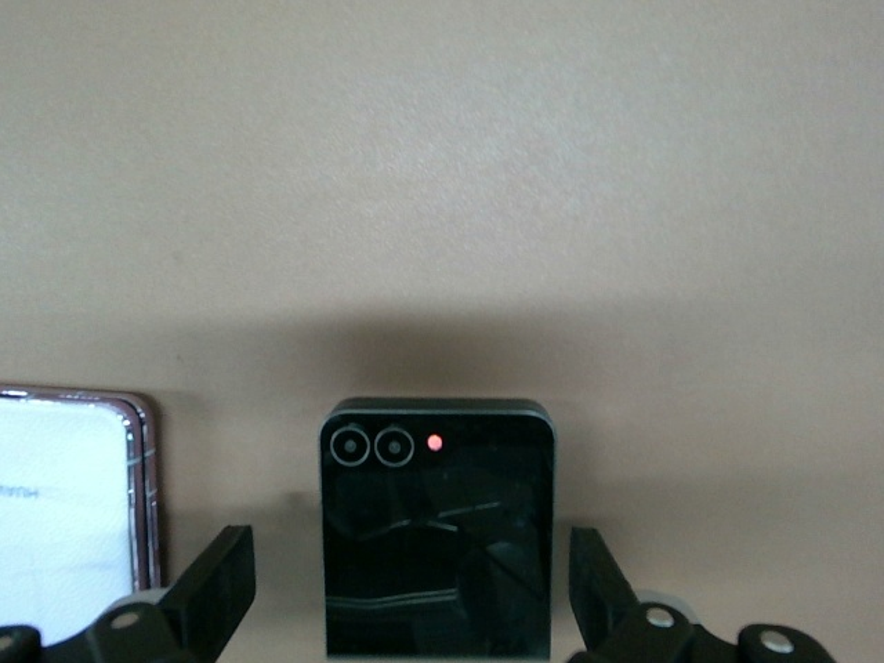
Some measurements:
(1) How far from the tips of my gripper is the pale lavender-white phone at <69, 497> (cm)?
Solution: 10.6 cm
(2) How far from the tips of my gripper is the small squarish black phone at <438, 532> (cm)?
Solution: 1.1 cm
